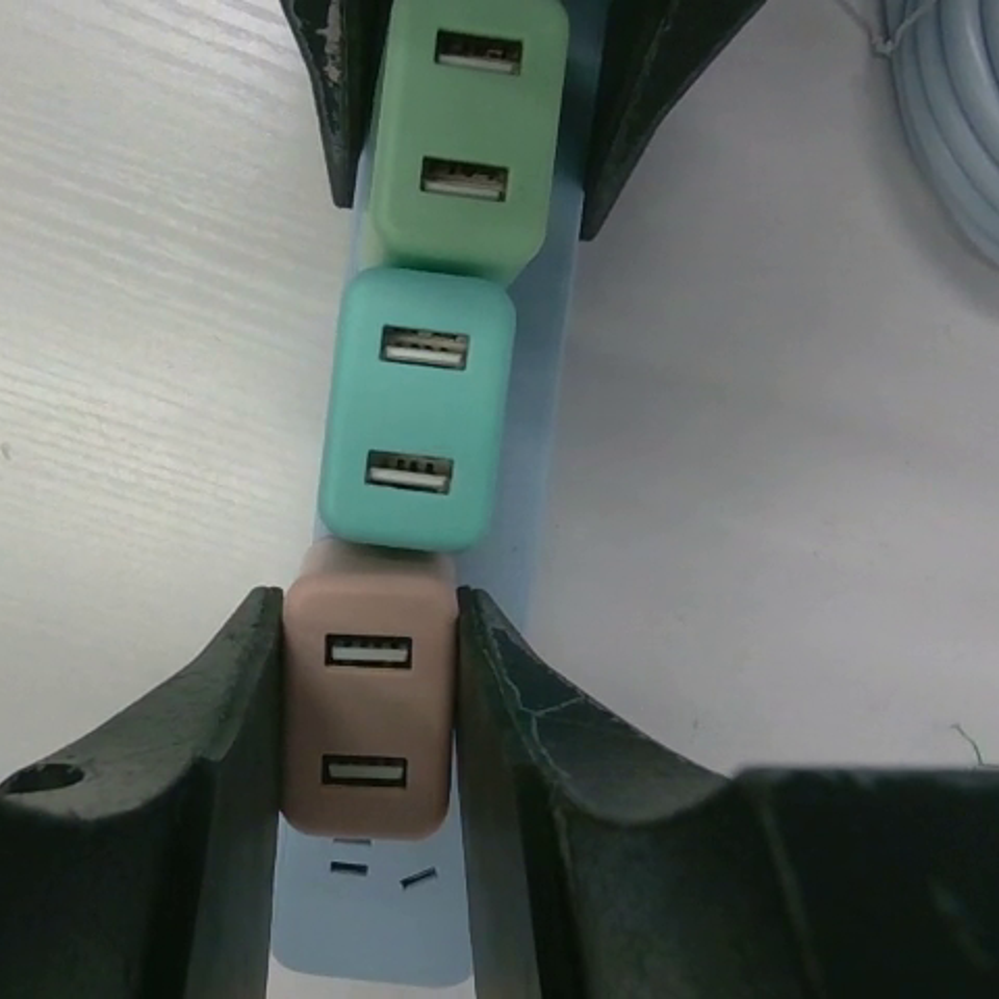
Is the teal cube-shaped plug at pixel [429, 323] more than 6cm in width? no
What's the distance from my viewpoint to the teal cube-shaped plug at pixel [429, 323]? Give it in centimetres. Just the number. 12.8
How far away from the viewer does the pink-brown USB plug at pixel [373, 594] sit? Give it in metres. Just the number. 0.125
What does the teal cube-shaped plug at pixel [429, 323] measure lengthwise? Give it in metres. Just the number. 0.039
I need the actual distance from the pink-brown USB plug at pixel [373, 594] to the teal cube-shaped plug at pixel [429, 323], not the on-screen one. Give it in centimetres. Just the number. 3.9
